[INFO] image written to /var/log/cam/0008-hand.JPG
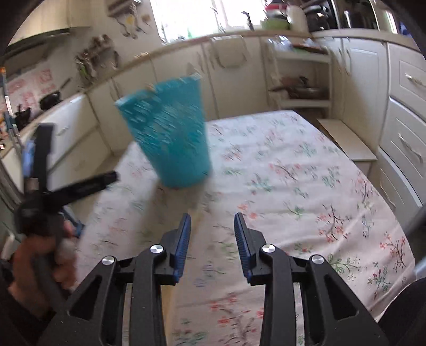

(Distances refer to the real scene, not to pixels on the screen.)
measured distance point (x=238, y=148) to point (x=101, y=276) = 30.9 centimetres
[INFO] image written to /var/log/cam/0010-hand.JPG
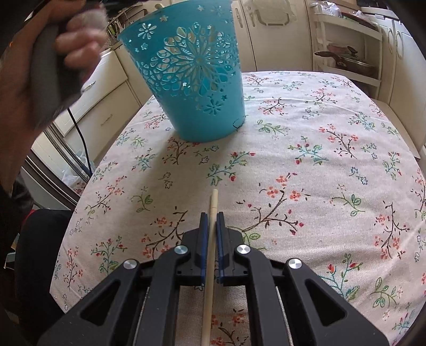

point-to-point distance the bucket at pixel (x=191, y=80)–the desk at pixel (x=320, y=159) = 14.5 centimetres
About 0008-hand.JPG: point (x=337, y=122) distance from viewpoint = 65.8 centimetres
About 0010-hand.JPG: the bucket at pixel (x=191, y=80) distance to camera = 13.1 centimetres
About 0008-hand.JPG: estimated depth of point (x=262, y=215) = 19.6 centimetres
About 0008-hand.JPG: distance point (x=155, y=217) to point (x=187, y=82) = 19.2 centimetres
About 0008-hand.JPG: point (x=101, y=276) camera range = 5.1 centimetres
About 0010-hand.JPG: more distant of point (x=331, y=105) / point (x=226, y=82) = point (x=331, y=105)
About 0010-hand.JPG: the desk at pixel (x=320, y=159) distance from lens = 13.8 centimetres
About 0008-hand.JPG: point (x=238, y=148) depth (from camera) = 32.4 centimetres
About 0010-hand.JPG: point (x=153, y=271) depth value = 6.6 centimetres
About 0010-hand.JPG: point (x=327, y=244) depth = 9.0 centimetres
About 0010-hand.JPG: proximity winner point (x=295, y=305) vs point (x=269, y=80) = point (x=295, y=305)
